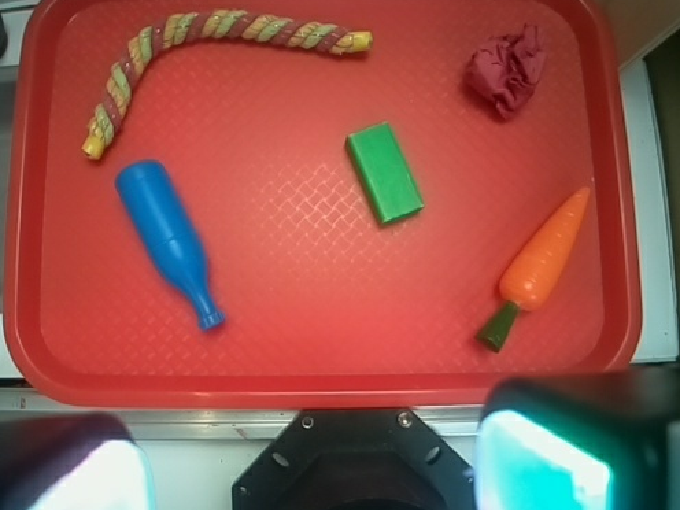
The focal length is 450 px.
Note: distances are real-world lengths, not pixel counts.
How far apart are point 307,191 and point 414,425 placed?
0.538 ft

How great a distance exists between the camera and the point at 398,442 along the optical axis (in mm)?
268

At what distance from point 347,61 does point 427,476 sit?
275 mm

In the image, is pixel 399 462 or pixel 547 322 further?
pixel 547 322

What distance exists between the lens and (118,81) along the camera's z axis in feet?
0.951

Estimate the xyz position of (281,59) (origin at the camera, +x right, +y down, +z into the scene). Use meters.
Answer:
(-0.040, -0.134, 0.314)

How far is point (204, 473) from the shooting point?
10.81 inches

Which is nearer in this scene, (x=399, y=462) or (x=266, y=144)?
(x=399, y=462)

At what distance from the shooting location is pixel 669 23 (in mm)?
265

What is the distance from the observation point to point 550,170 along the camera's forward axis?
31.5 cm

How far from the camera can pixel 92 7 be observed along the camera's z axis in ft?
1.019

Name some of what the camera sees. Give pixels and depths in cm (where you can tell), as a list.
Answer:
- crumpled dark-red cloth [506,67]: 29.4 cm
- green rectangular block [383,174]: 29.1 cm
- small bright-blue plastic bottle [170,237]: 26.2 cm
- red textured plastic tray [314,376]: 28.5 cm
- orange toy carrot [538,263]: 28.8 cm
- twisted multicoloured rope [141,59]

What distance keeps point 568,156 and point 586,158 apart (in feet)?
0.044

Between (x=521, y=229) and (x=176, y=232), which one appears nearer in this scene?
(x=176, y=232)

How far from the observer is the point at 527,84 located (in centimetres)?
28.9

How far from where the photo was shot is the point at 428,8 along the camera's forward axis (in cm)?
32.6

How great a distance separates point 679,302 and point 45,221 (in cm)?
44.6

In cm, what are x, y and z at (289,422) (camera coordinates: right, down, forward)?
(-3.1, 10.6, 27.9)
